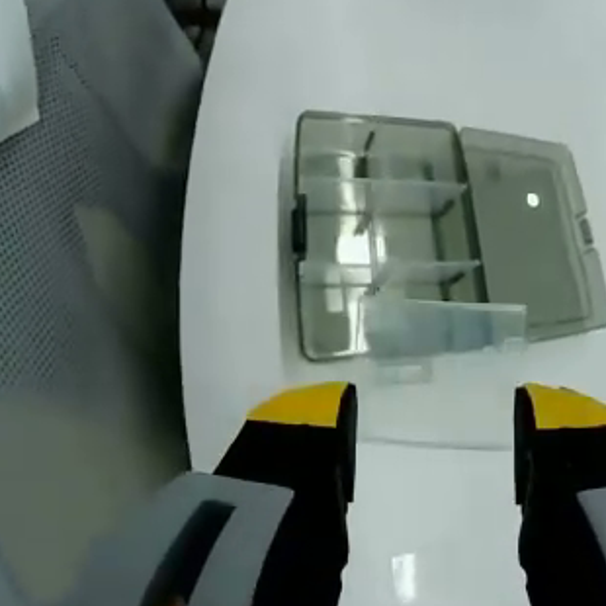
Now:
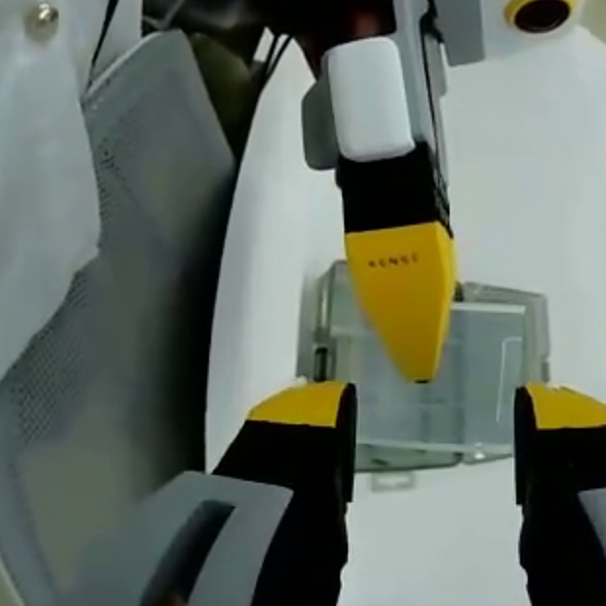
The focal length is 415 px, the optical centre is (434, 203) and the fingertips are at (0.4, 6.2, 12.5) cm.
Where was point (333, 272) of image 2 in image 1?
[300, 121]
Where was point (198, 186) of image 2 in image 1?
[160, 88]
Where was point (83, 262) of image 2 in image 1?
[19, 121]
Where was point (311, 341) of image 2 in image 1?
[288, 209]
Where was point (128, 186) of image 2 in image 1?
[75, 66]
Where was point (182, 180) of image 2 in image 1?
[139, 73]
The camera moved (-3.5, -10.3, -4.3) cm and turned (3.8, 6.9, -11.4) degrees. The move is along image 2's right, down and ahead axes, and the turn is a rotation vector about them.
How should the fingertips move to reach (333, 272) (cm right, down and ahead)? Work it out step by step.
Same point in image 1: (300, 121)
Lens distortion: small
With the camera's turn undone = (300, 121) rotated by (-3.8, -6.9, 11.4) degrees = (262, 116)
Disparity in y = 116 - 272 = -156 px
Pixels from centre = 116 - 203 = -87 px
Depth = (focal length * move down - pixels from centre * move ahead) / disparity = (415 * (-10.3) - (-87) * (-4.3)) / (-156) = (-4274.5 - 374.1) / (-156) = -4648.6 / (-156) = 29.8 cm
Right of the camera ~ -7.5 cm
Down from the camera ~ 5.1 cm
Offset = (right, down, depth) - fingertips = (-7.5, 5.1, 29.8) - (0.4, 6.2, 12.5) = (-7.9, -1.1, 17.3) cm
Between the fingers? no
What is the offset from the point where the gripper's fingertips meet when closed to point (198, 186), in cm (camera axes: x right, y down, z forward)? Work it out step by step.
Same point in image 1: (160, 88)
Lens distortion: too large to triangulate
Estimated depth ~ 27.6 cm
Right of the camera ~ -17.8 cm
Down from the camera ~ -1.3 cm
Offset = (right, down, depth) - fingertips = (-17.8, -1.3, 27.6) - (0.4, 6.2, 12.5) = (-18.2, -7.5, 15.1) cm
Between the fingers? no
